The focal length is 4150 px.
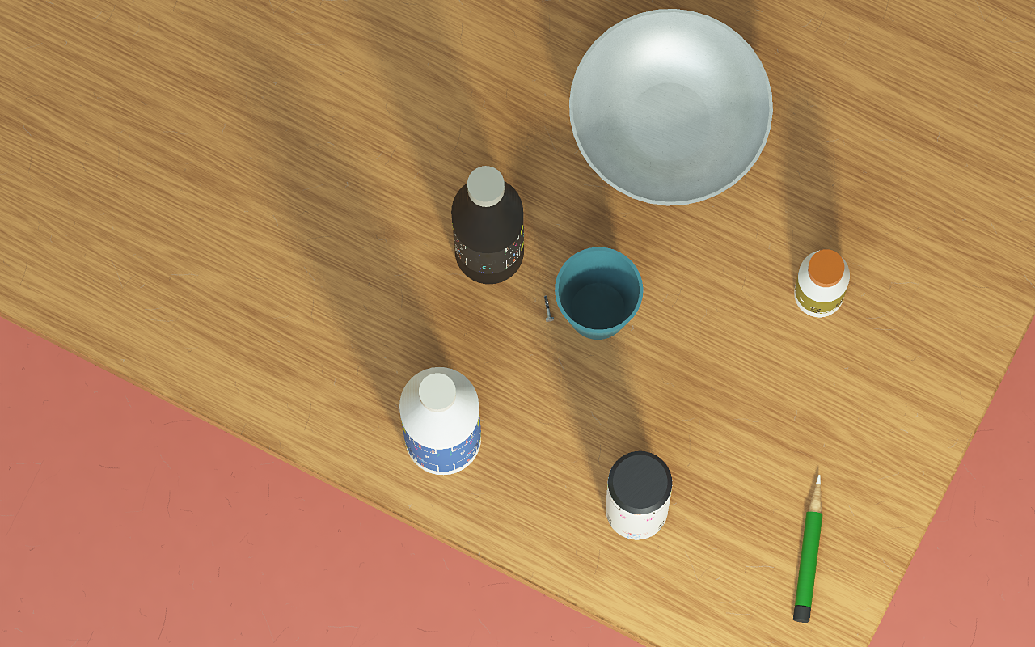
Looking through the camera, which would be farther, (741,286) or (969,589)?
(969,589)

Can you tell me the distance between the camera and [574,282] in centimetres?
355.0

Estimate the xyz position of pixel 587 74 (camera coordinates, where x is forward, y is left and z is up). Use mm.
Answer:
(3583, -60, 215)

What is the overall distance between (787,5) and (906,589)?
786mm

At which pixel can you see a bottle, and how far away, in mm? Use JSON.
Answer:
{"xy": [441, 420], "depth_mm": 3387}

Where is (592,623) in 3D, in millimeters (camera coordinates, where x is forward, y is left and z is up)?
(4170, -75, -302)

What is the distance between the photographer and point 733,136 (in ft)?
11.795

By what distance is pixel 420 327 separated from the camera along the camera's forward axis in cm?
357.2

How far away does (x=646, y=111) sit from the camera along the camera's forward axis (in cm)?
360.9

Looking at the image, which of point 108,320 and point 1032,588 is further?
point 1032,588

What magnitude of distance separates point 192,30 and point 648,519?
1.992 ft

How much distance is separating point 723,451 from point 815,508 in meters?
0.094

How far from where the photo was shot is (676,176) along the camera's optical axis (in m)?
3.592

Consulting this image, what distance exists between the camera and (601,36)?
11.720 feet

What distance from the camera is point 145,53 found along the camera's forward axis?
362.7 centimetres

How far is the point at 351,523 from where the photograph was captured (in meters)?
4.194

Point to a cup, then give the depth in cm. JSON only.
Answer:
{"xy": [598, 292], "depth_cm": 357.4}

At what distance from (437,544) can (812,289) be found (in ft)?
2.638

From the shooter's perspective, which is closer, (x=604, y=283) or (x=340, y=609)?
(x=604, y=283)
